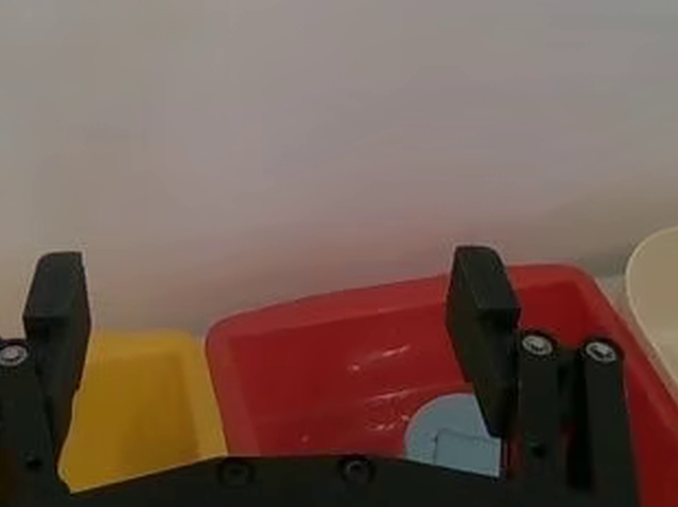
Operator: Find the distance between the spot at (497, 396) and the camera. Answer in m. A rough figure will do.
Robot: about 0.15 m
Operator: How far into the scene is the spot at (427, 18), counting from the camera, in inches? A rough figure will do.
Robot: about 14 in
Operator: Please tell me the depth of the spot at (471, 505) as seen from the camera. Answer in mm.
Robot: about 119 mm
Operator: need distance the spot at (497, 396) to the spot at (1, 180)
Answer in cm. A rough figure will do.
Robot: about 27 cm
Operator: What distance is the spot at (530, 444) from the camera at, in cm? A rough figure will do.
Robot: about 14 cm
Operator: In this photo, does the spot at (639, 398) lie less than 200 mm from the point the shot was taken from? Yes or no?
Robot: no
